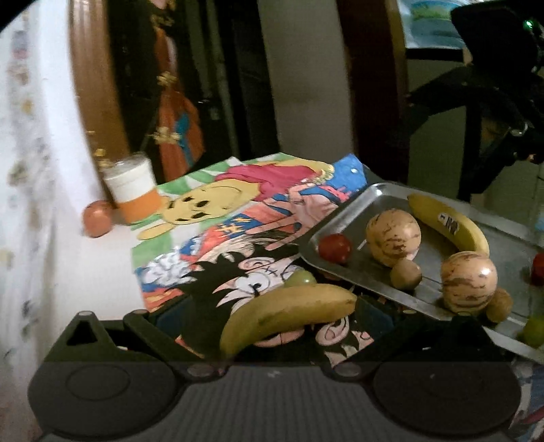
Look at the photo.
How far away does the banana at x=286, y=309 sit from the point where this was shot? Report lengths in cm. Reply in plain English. The banana at x=286, y=309 appears at a camera distance of 16.9cm.
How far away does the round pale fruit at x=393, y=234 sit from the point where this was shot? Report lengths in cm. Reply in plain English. The round pale fruit at x=393, y=234 appears at a camera distance of 20.2cm.
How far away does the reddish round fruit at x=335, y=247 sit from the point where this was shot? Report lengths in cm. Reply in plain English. The reddish round fruit at x=335, y=247 appears at a camera distance of 23.3cm.
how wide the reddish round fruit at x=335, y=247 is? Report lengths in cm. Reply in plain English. The reddish round fruit at x=335, y=247 has a width of 3.2cm.
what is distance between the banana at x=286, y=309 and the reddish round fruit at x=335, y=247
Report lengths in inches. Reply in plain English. Taking depth into account, the banana at x=286, y=309 and the reddish round fruit at x=335, y=247 are 3.6in apart.
